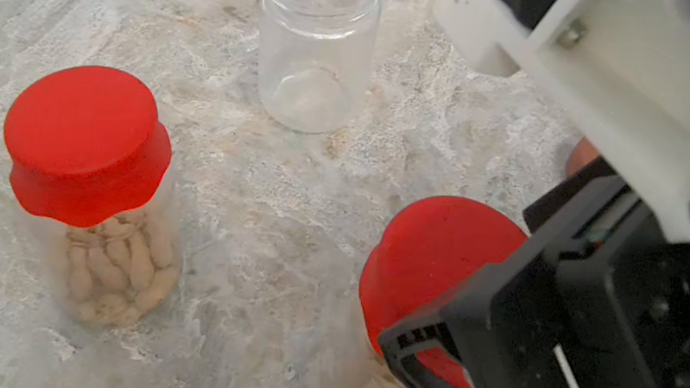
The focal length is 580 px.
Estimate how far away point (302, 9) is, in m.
0.37
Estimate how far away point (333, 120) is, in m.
0.43
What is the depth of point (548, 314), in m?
0.14
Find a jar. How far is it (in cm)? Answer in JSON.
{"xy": [87, 141], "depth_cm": 24.4}
